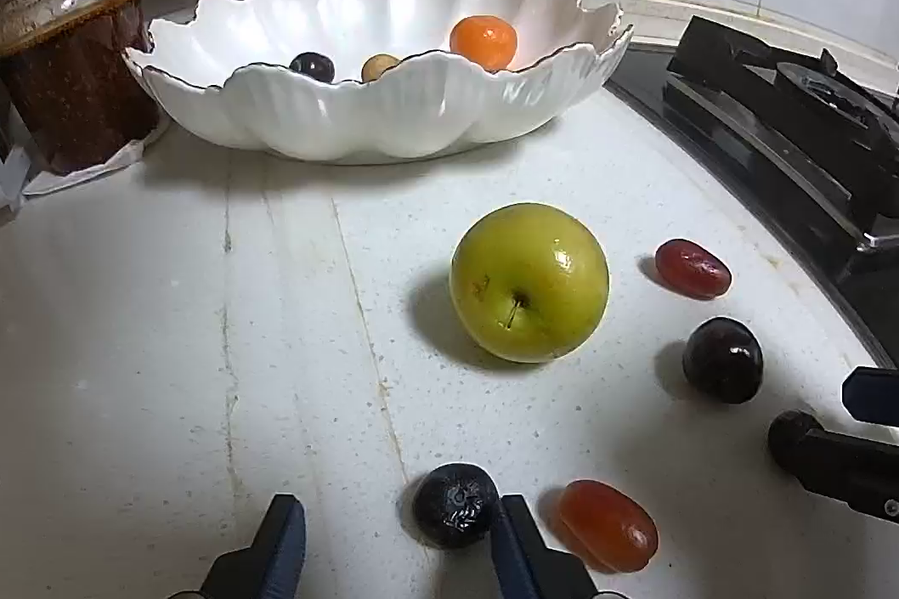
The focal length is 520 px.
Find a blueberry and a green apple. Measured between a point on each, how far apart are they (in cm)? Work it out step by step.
Blueberry: pixel (453, 516), depth ≈ 12.4 cm
Green apple: pixel (528, 281), depth ≈ 13.6 cm
Gap across the image ≈ 6.3 cm
Depth gap = 13.6 - 12.4 = 1.2 cm
Straight-line distance = sqrt(gap across the image^2 + depth gap^2) = sqrt(6.3^2 + 1.2^2) = 6.4 cm
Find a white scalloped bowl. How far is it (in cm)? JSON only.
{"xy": [387, 110], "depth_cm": 18.0}
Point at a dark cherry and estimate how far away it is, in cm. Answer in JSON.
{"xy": [722, 359], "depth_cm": 13.9}
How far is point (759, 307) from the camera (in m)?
0.176
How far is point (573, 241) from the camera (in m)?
0.138
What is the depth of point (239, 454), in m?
0.150
